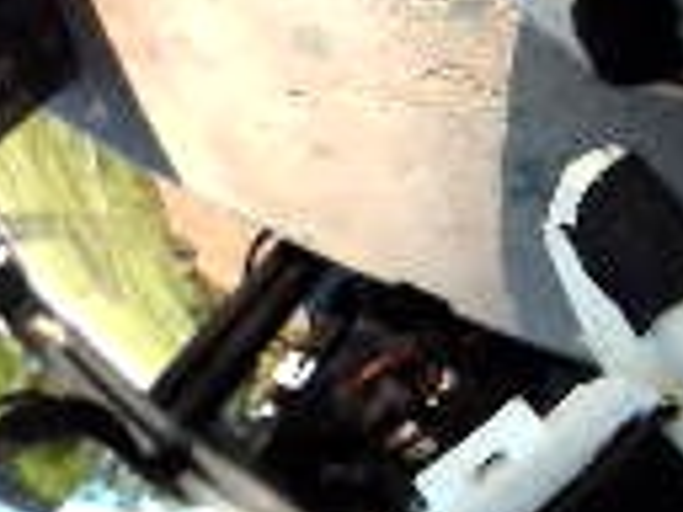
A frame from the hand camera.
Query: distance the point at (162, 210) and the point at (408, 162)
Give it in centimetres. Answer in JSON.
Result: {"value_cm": 192.7}
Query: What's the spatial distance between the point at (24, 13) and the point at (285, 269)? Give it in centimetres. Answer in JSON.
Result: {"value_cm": 31.4}
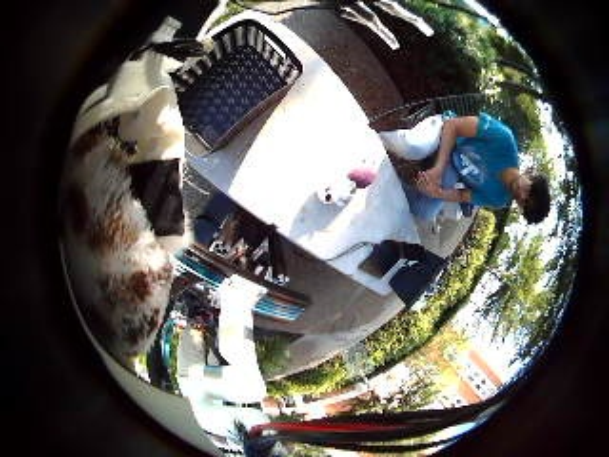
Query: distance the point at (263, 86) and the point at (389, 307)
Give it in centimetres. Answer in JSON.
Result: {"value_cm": 388.2}
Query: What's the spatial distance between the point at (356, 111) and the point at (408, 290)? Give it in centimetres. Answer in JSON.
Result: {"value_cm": 120.9}
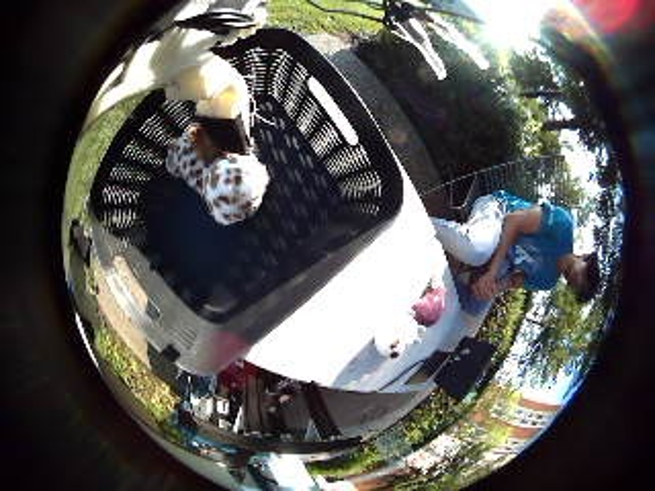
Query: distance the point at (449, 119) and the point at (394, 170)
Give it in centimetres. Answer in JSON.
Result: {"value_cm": 140.2}
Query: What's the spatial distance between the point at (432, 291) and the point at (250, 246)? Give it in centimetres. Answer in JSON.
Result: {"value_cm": 49.7}
